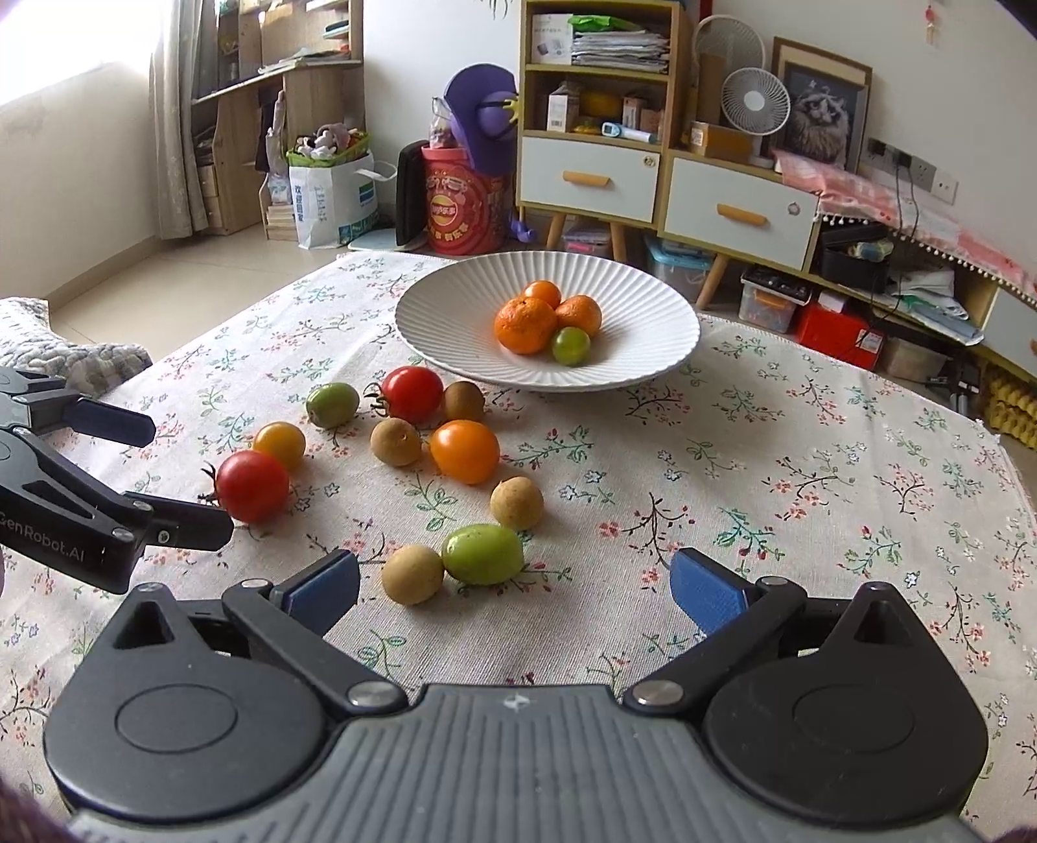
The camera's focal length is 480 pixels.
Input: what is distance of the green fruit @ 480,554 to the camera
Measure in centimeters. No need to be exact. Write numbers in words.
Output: Nineteen centimetres
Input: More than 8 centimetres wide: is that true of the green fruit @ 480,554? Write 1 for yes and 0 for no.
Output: 0
